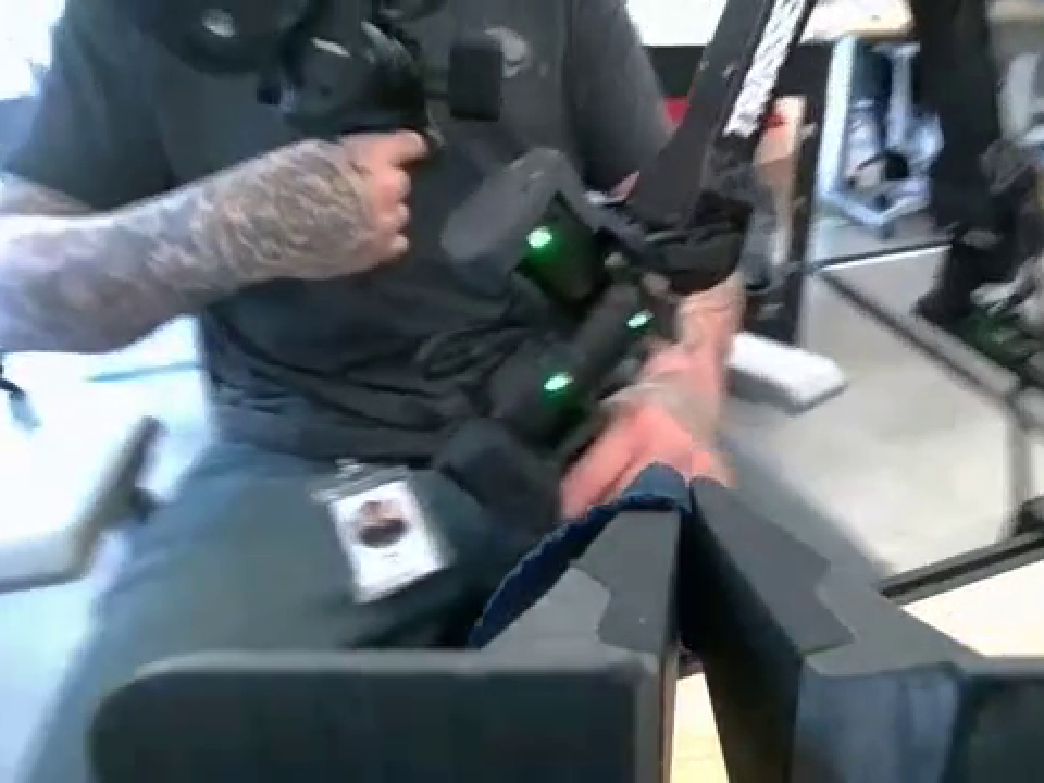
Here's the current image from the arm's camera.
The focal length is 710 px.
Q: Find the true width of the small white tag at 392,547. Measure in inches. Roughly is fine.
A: Roughly 2 in.
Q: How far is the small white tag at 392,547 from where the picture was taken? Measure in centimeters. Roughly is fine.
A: Estimated at 47 cm.
